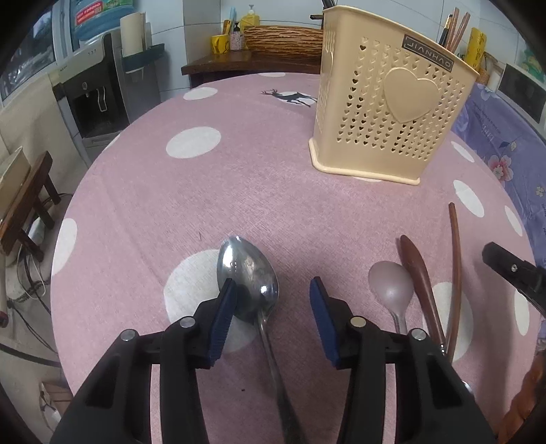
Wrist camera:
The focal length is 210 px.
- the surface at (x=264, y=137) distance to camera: 22.9 cm
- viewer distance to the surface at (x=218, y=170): 19.2 cm
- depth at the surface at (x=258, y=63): 55.5 cm
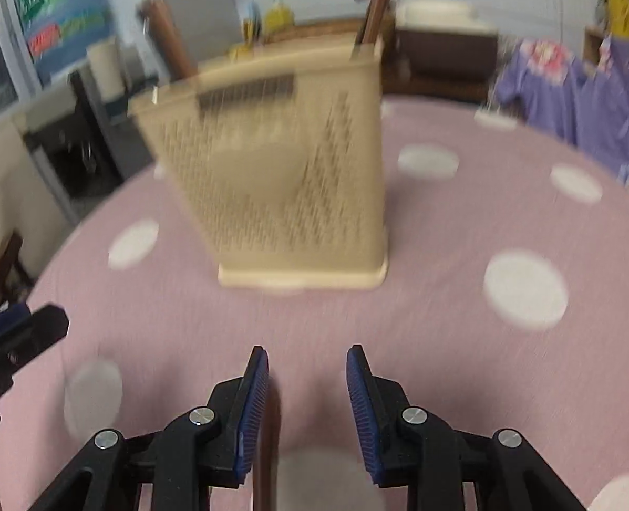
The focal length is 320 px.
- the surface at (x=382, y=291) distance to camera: 22.4 cm
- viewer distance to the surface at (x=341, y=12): 89.0 cm
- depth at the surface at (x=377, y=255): 21.7 cm
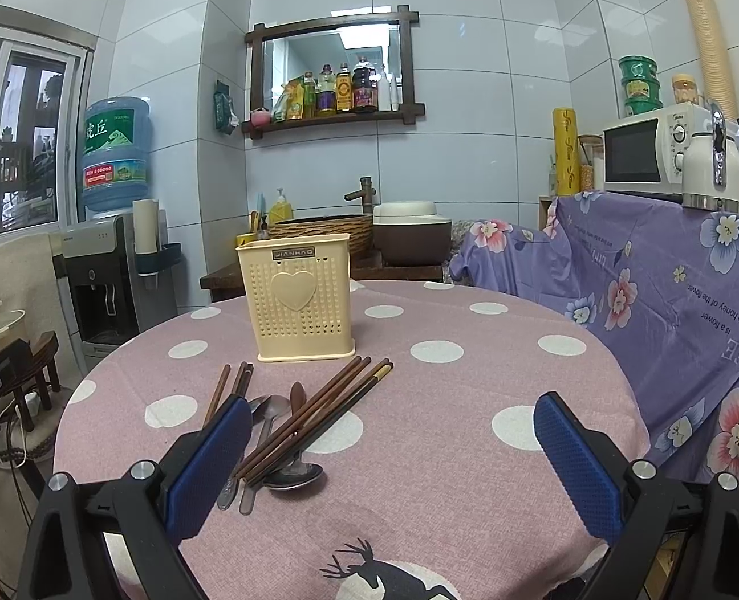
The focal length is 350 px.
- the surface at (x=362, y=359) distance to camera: 44.8 cm
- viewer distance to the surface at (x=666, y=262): 55.9 cm
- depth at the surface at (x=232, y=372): 43.1 cm
